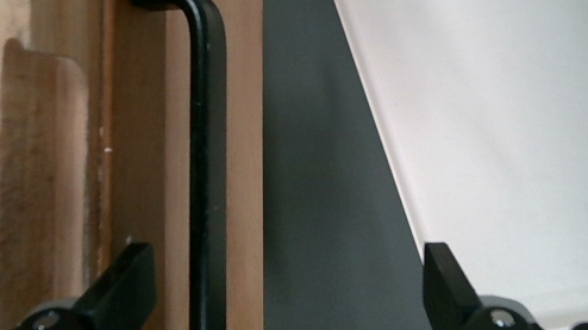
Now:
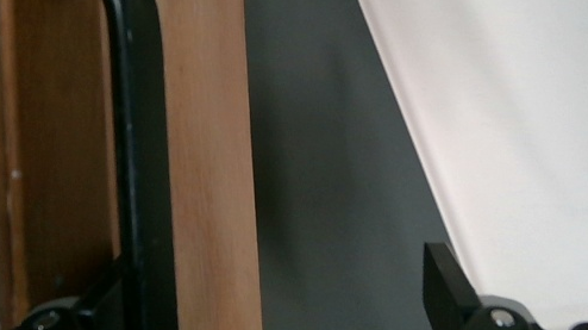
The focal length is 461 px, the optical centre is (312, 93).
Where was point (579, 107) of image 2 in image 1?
[528, 126]
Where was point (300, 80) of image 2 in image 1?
[285, 91]
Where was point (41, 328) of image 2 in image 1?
on the gripper
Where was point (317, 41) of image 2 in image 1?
[302, 56]
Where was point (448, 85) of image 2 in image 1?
[417, 101]
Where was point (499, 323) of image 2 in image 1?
on the gripper
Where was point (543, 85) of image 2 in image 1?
[498, 105]
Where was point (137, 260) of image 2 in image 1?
on the gripper
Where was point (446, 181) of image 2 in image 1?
[413, 187]
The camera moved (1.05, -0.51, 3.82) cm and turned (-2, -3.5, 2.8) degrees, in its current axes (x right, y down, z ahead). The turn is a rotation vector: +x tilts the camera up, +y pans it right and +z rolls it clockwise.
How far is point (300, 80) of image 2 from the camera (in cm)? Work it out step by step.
In image 1: (285, 91)
Lens distortion: small
Corrected for the turn = (285, 91) rotated by (2, 3.5, -2.8) degrees = (313, 76)
Disparity in x = 313 - 300 = 13 px
Pixels from centre = 313 - 312 = 1 px
Depth = (focal length * move right - pixels from centre * move ahead) / disparity = (461 * 1.05 - 1 * 3.82) / 13 = (484.05 - 3.82) / 13 = 480.23 / 13 = 36.9 cm
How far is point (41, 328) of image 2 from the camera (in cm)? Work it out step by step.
In image 1: it moves with the camera, so can't triangulate
Depth by eye ~ 9.5 cm
